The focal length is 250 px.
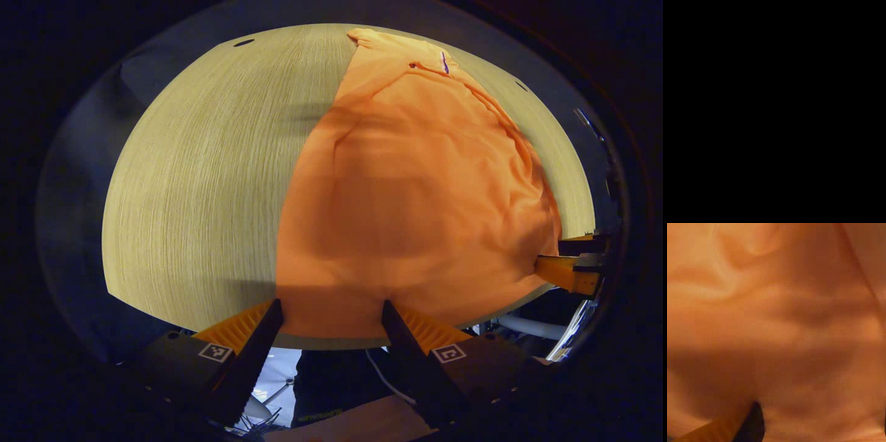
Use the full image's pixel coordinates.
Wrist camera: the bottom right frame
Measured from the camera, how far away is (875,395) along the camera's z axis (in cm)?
14.1

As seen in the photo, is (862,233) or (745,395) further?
(745,395)

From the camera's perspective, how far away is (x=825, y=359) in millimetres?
142

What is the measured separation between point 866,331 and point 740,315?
0.249 ft

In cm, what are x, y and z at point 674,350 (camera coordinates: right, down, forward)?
(-7.1, 1.5, 15.7)

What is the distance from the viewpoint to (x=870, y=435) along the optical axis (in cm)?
14.5

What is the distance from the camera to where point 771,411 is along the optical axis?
15.3 cm

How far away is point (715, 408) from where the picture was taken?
0.16 meters

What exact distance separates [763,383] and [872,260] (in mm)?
109

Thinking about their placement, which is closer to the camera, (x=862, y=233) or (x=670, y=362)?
(x=862, y=233)

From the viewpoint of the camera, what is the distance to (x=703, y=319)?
0.492ft

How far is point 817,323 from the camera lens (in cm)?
13.9

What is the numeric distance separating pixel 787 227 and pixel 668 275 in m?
0.09

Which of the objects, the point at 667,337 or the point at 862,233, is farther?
the point at 667,337

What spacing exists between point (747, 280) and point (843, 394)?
97 mm

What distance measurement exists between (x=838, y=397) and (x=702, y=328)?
0.322ft

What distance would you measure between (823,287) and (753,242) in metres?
0.05

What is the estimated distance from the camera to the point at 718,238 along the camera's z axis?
14.0 centimetres

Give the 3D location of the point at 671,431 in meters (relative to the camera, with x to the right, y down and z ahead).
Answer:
(-0.089, 0.091, 0.171)

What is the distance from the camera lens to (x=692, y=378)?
160mm

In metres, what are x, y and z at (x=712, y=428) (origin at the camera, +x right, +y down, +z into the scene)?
(-0.037, 0.061, 0.124)
